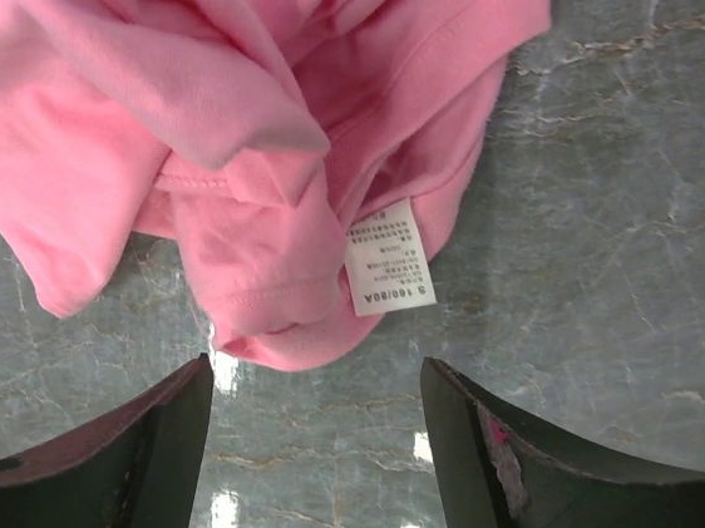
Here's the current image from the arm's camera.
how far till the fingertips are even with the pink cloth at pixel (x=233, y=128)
8 millimetres

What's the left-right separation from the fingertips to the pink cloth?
left by 16 millimetres

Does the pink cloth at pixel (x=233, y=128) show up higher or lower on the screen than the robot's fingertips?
higher

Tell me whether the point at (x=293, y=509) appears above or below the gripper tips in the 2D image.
below

